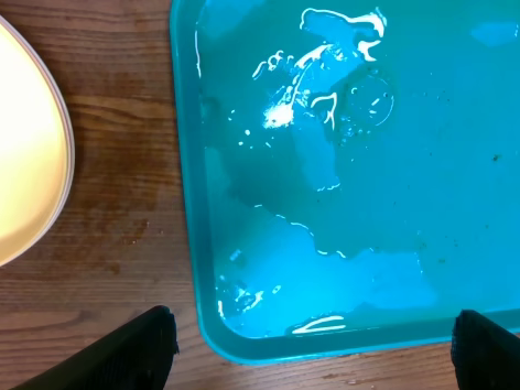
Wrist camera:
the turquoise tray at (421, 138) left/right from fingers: 8.4 centimetres right.
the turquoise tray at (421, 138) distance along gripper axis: 20.3 centimetres.
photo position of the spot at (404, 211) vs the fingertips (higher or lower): Higher.
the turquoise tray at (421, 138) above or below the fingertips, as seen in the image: Above.
